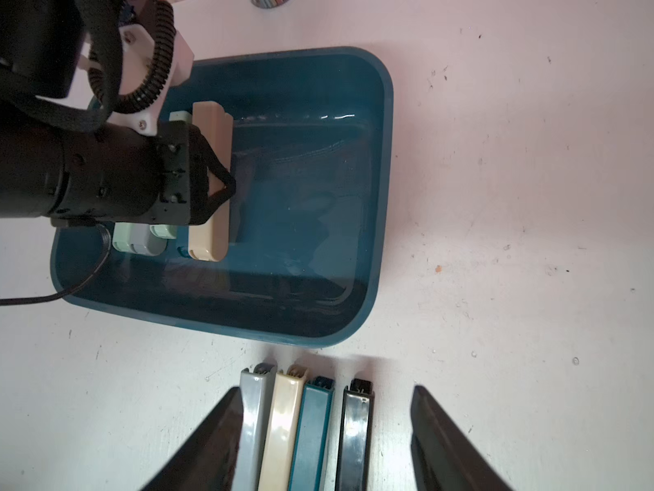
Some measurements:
### Straight-line distance, the beige pruning pliers at (209, 237) to the spot at pixel (520, 434)?
32.2 centimeters

### Straight-line distance, the dark teal storage box at (383, 170) to the spot at pixel (494, 57)?
19.6 centimeters

### Straight-line distance, the spot at pixel (648, 55) to the spot at pixel (414, 334)?
32.7 centimeters

### Straight-line distance, the spot at pixel (640, 395) to the spot at pixel (160, 460)?
45.3 centimeters

### Depth reading at the dark teal storage box at (383, 170)?
22.1 centimeters

